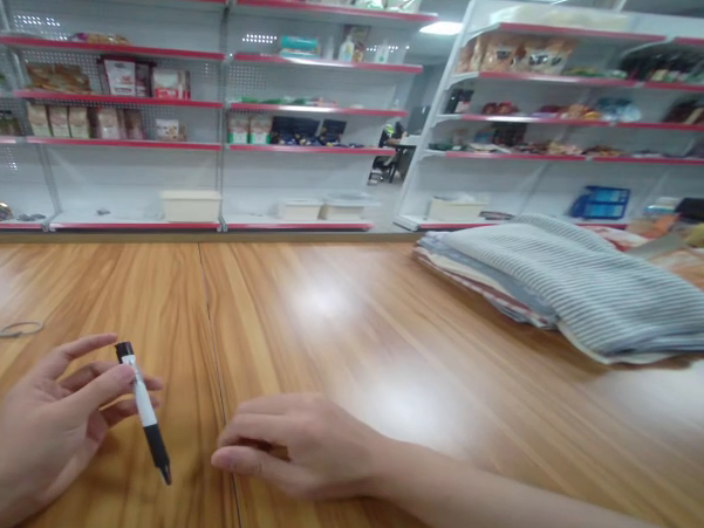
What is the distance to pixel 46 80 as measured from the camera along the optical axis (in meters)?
1.926

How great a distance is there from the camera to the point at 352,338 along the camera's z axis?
0.449 m

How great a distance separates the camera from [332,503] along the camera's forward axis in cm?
22.8

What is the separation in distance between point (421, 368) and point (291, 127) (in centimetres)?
266.9

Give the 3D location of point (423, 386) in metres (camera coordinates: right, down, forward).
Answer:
(0.067, 0.162, 0.378)

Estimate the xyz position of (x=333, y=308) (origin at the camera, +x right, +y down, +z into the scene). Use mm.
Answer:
(-27, 84, 520)

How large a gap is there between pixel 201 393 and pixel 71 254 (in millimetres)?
471

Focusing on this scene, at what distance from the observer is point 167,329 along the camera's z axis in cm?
38.4

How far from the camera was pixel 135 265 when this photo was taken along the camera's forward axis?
541mm

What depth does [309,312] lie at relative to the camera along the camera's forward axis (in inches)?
19.60

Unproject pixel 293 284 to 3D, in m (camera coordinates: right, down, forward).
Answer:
(-0.093, 0.043, 0.585)

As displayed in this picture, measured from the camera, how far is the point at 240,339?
39.6 centimetres

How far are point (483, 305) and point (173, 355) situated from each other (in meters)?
0.459

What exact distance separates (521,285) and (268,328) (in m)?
0.348

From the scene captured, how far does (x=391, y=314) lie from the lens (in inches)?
21.03

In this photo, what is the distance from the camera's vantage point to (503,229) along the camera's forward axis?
27.35 inches
